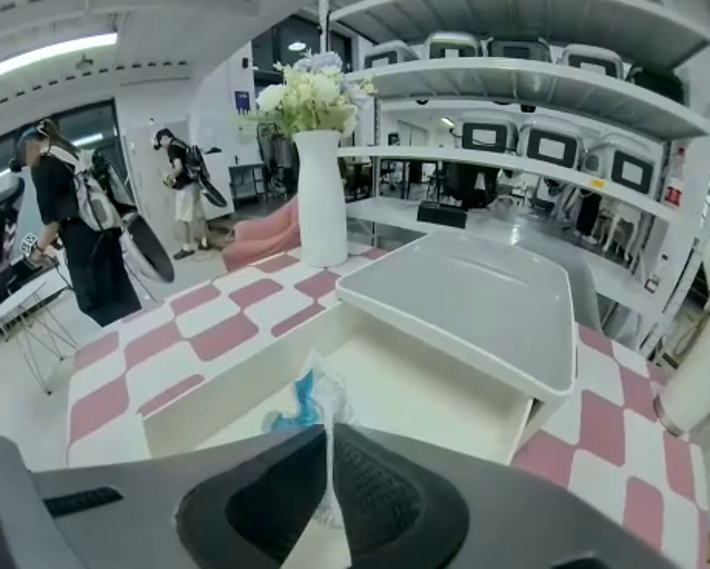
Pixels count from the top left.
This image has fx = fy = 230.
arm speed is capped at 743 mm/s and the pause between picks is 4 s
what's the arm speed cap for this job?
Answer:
743 mm/s
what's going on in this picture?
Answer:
a gripper is holding a crinkled clear and blue piece of plastic over an open white box on a pink and white checkered table, with a vase of flowers, shelves and two people in the background.
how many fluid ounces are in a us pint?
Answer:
there are 16 us fluid ounces in a us pint.
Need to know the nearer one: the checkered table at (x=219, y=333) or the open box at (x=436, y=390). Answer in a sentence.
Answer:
The open box is closest.
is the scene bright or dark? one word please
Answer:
bright
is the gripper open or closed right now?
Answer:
it's closed, pinching a bit of crinkled plastic.
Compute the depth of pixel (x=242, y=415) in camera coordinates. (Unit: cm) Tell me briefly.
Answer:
Looks like 16.4 centimeters.
